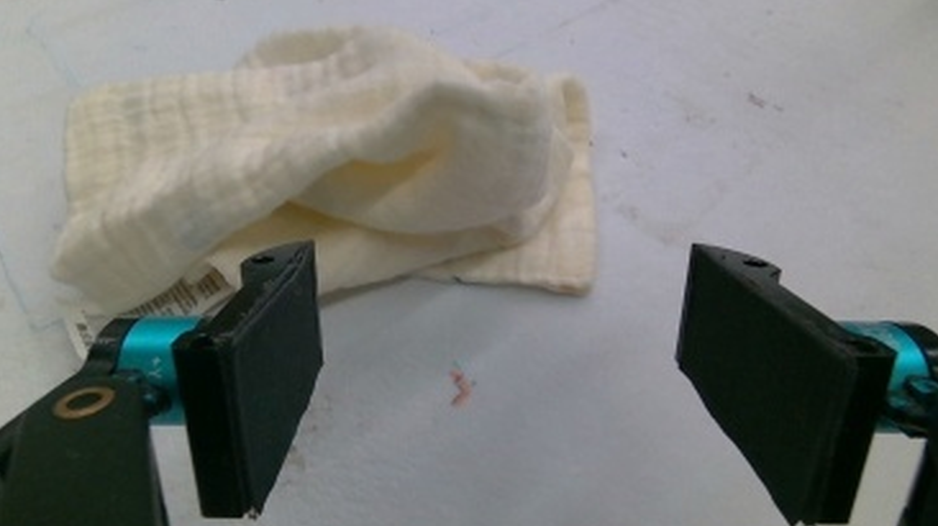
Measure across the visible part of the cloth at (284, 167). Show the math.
Actual size ≈ 18.2 cm
Opposite edges: (68, 177), (588, 154)
Size in the image = √((588 - 68)² + (177 - 154)²) = 521 px
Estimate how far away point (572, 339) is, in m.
0.171
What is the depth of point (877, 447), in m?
0.148
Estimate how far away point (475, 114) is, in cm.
13.3
